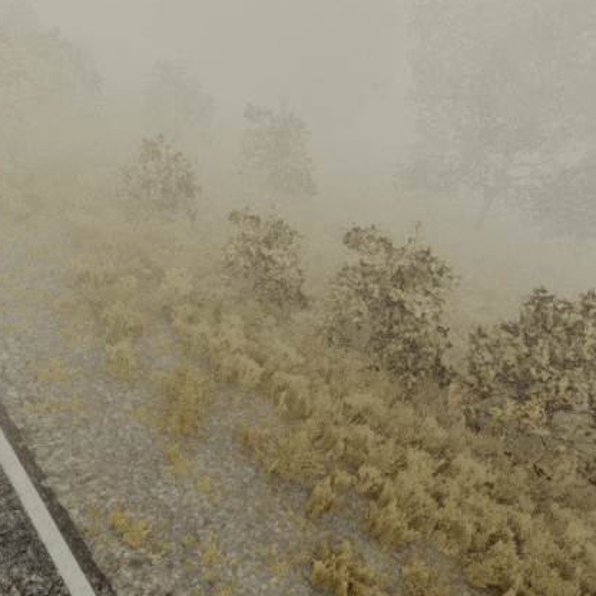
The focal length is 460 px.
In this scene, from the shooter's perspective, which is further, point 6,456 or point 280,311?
point 280,311

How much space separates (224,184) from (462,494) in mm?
15348

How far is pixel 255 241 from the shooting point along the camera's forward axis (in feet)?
31.6

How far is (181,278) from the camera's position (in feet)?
29.7

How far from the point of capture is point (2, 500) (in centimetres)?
450

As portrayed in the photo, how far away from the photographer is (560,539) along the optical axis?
6585 millimetres

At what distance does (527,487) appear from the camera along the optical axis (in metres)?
7.00

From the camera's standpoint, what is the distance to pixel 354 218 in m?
20.1

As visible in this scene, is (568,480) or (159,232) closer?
(568,480)

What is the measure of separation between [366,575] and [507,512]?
3.16m

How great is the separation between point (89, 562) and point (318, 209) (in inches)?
629

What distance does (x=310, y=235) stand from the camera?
51.5ft

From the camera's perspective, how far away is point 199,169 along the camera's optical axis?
19.2m

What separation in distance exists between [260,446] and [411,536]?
230 centimetres

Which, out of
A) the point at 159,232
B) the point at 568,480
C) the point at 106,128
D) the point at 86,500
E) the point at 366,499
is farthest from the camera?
the point at 106,128

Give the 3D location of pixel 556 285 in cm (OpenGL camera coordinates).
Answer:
(1121, 51, -1979)

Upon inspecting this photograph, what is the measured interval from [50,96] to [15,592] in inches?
869

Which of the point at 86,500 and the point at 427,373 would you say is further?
the point at 427,373

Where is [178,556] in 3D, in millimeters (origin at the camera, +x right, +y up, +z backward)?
(-1244, -2698, -4701)

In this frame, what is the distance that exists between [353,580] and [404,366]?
4.44 metres

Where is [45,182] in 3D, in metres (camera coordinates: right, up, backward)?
(-6.74, 3.06, -12.39)

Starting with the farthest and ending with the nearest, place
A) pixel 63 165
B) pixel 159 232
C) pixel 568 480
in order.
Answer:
pixel 63 165
pixel 159 232
pixel 568 480
